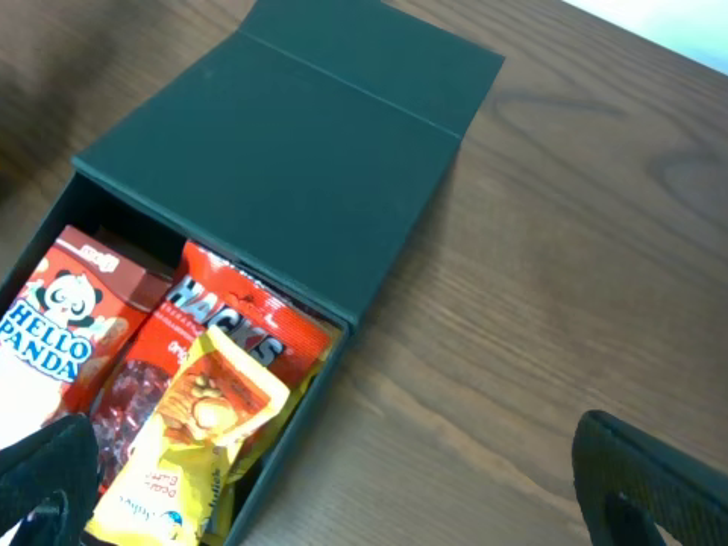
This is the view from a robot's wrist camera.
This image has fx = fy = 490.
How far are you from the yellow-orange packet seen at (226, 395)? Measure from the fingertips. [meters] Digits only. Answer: 0.18
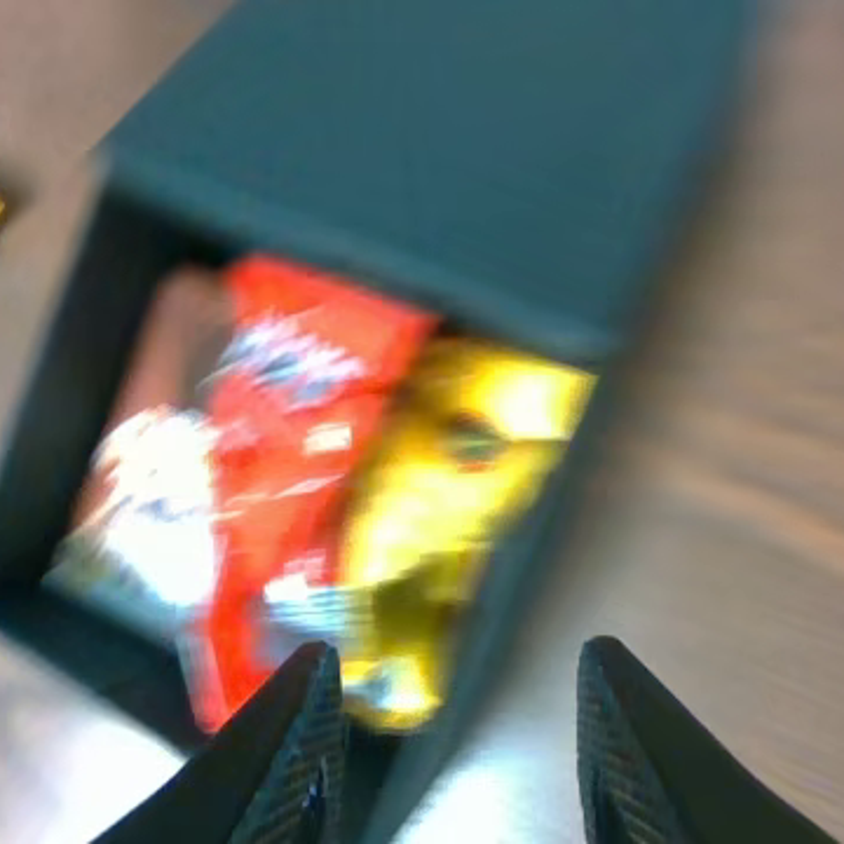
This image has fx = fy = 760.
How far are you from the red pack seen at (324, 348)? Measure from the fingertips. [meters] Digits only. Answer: 0.20
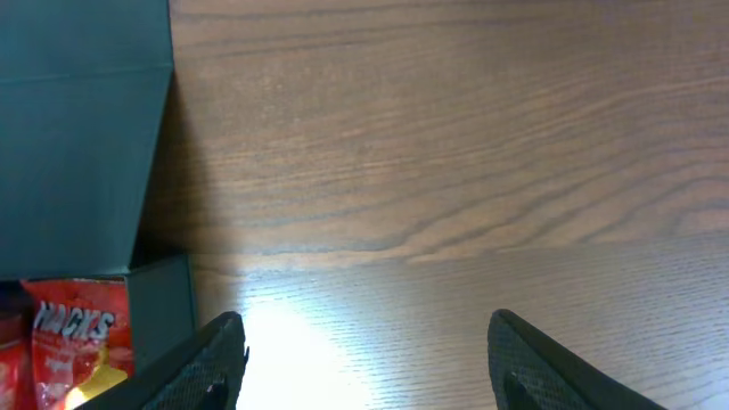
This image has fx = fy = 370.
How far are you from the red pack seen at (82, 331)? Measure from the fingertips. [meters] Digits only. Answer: 0.28
